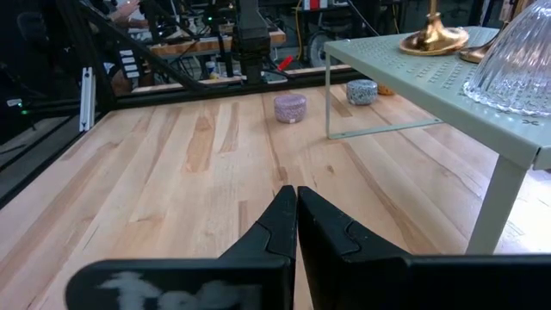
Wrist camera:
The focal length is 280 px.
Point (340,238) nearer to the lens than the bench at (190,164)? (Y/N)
Y.
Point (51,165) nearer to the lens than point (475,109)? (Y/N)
N.
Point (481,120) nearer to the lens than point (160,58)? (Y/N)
Y.
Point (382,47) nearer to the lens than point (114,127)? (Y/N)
Y.
